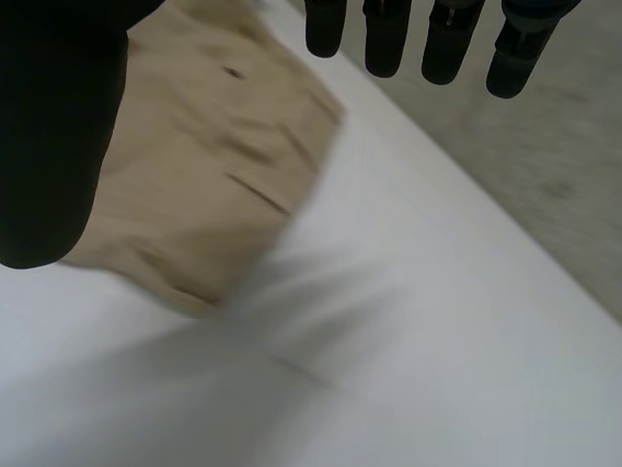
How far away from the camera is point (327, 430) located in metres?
0.212

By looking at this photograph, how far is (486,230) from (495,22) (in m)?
0.310

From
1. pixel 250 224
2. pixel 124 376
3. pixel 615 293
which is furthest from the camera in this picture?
pixel 615 293

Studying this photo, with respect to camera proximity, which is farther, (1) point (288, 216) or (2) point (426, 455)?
(1) point (288, 216)

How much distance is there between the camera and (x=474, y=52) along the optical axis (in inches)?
24.84

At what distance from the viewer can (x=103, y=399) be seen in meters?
0.169

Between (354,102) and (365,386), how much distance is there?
1.453 ft

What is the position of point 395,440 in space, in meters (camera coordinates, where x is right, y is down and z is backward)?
(0.045, 0.110, -0.230)

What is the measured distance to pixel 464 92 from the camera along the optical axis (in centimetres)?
64.9

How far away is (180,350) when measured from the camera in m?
0.201

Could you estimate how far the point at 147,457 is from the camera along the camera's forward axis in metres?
0.163

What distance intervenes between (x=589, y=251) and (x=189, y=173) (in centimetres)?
54.1

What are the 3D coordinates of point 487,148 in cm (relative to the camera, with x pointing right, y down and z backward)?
(26.2, -12.6, -64.0)

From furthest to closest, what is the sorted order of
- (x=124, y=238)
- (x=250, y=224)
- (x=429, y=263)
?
(x=429, y=263) > (x=250, y=224) > (x=124, y=238)

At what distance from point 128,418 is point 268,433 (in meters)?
0.062

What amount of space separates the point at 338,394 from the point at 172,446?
3.65 inches

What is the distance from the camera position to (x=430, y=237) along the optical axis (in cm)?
42.4

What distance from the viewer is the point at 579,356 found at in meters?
0.426

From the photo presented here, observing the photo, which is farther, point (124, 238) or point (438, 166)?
point (438, 166)

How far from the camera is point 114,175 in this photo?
0.252 m

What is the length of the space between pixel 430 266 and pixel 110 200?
26.5 cm

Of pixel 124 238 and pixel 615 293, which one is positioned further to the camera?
pixel 615 293

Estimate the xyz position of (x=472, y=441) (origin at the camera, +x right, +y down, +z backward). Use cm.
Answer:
(9.7, 12.5, -26.0)
